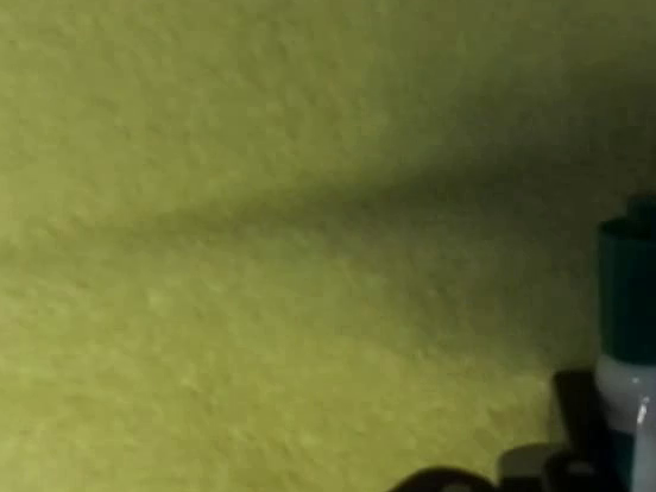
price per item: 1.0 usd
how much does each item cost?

1.0 usd

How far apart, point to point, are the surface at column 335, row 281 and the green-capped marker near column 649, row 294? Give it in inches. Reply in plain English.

From the surface at column 335, row 281 to the green-capped marker near column 649, row 294 it is 2.4 inches.

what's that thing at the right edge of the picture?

it looks like a marker with a dark green cap and a white body.

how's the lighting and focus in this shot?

dim, and a bit blurry

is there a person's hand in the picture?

no, there's no hand in view.

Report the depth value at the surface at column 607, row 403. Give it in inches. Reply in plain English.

The surface at column 607, row 403 lies at roughly 6.0 inches from the camera.

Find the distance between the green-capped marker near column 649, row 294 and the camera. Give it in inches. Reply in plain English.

The green-capped marker near column 649, row 294 sits 5.7 inches from the camera.

